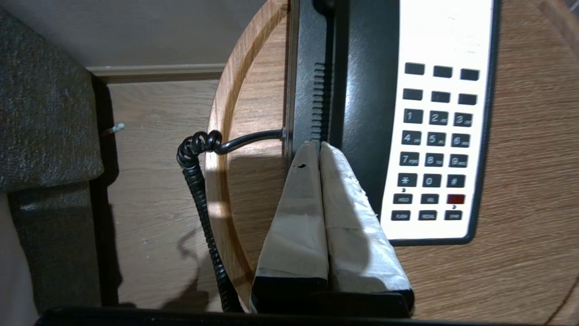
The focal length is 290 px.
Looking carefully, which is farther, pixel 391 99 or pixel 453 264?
pixel 453 264

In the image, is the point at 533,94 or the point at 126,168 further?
the point at 126,168

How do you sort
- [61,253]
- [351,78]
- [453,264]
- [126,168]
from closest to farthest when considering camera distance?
[351,78] → [453,264] → [61,253] → [126,168]

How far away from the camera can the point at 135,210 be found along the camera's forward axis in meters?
0.77

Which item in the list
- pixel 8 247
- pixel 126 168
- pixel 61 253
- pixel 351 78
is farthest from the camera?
pixel 126 168

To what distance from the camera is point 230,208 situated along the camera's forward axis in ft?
0.73

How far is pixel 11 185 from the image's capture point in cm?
38.3

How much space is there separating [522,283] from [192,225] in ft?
2.33

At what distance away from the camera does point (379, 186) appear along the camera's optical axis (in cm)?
20.4

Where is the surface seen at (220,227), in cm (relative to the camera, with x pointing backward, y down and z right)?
(-21.6, 4.6, -5.3)

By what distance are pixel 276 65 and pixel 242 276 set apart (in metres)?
0.17

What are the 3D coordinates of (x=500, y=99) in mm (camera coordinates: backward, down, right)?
(-266, -62, 193)

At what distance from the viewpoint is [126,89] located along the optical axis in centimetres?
77.9

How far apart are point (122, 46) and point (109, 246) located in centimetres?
50.0

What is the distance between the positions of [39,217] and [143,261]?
348 millimetres

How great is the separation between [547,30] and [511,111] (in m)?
0.09

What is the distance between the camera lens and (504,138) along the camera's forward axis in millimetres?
266

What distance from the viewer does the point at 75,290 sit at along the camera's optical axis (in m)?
0.54

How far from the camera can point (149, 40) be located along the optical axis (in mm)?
600

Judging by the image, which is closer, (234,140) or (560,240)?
(234,140)

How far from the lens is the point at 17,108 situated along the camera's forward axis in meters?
0.40

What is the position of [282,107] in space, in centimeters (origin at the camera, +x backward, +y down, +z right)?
(-23.2, -4.8, -0.8)

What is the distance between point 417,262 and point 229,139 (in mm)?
189
